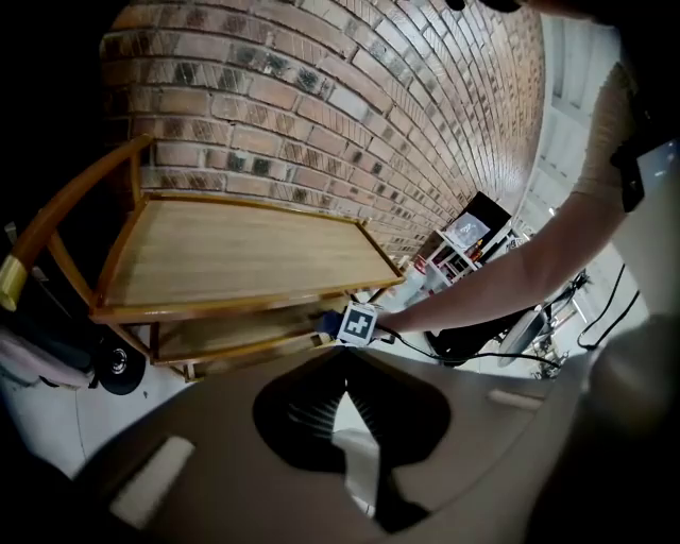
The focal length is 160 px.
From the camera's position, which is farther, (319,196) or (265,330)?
(319,196)

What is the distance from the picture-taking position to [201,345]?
27.1 centimetres

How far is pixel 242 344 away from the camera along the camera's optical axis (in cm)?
32.2

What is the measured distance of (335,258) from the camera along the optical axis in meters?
0.38

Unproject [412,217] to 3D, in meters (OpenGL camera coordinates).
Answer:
(0.403, 0.306, -0.873)

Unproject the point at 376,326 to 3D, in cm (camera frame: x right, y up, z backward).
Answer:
(7.6, -13.2, -35.5)

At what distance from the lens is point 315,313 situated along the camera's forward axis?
1.596 feet

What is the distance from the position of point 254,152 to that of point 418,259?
1176 millimetres

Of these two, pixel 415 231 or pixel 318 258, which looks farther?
pixel 415 231

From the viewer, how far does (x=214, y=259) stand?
8.63 inches

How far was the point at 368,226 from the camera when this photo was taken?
751mm

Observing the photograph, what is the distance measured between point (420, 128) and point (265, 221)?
24.02 inches

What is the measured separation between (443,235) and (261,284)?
1.30 m

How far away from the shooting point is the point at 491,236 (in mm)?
980

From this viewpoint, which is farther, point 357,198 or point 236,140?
point 357,198

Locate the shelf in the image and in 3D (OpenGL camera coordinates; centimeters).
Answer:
(233, 250), at (-19.6, 3.4, -25.1)

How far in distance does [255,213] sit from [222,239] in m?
0.13

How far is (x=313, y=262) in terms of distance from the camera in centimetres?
33.1
